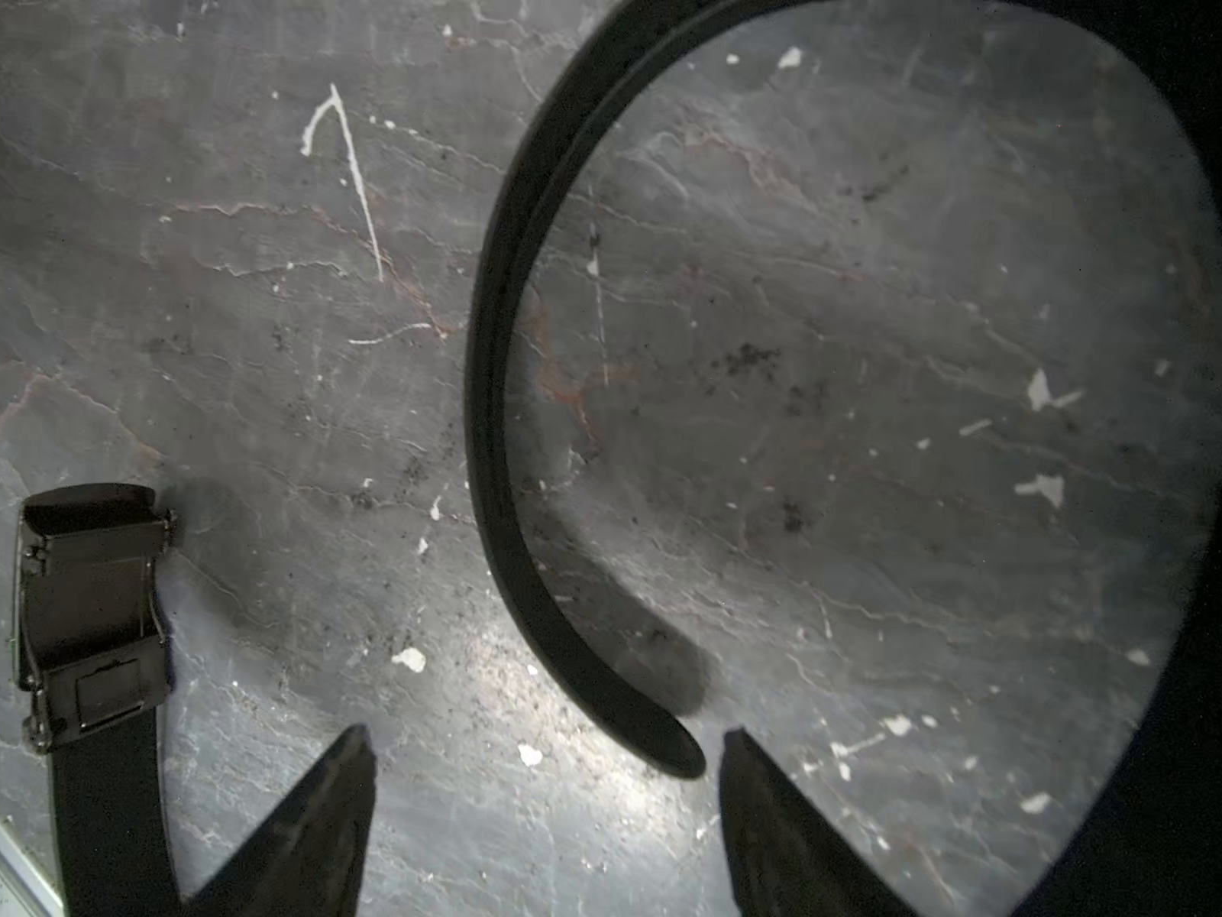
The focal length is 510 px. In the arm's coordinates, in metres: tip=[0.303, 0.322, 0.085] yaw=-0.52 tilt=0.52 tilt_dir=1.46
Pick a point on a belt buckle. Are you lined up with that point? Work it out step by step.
Belt buckle: pixel (93, 539)
Spot straight below the gripper: (609, 630)
Error right in the image ≈ -0.182 m
Error up in the image ≈ 0.024 m
Image right, in the arm's axes = (cos(yaw), sin(yaw)) = (cos(-0.52), sin(-0.52)) = (0.868, -0.497)
Image up, in the arm's axes = (-sin(yaw), cos(yaw)) = (0.497, 0.868)
Move = error right × image right + error up × image up = -0.182 × (0.868, -0.497) + 0.024 × (0.497, 0.868) = (-0.146, 0.111) m
Goal = tip + move = (0.303, 0.322) + (-0.146, 0.111) = (0.157, 0.433) m
Length of the move = √((-0.146)² + 0.111²) = 0.183 m
Lined up (within 0.02 m)? 0.183 ≥ 0.02, so no
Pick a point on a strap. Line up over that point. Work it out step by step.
Strap: pixel (103, 769)
Spot straight below the gripper: (609, 630)
Error right in the image ≈ -0.191 m
Error up in the image ≈ -0.060 m
Image right, in the arm's axes = (cos(yaw), sin(yaw)) = (cos(-0.52), sin(-0.52)) = (0.868, -0.497)
Image up, in the arm's axes = (-sin(yaw), cos(yaw)) = (0.497, 0.868)
Move = error right × image right + error up × image up = -0.191 × (0.868, -0.497) + (-0.060) × (0.497, 0.868) = (-0.196, 0.043) m
Goal = tip + move = (0.303, 0.322) + (-0.196, 0.043) = (0.107, 0.365) m
Length of the move = √((-0.196)² + 0.043²) = 0.201 m
Lined up before moving (within 0.02 m)? 0.201 ≥ 0.02, so no
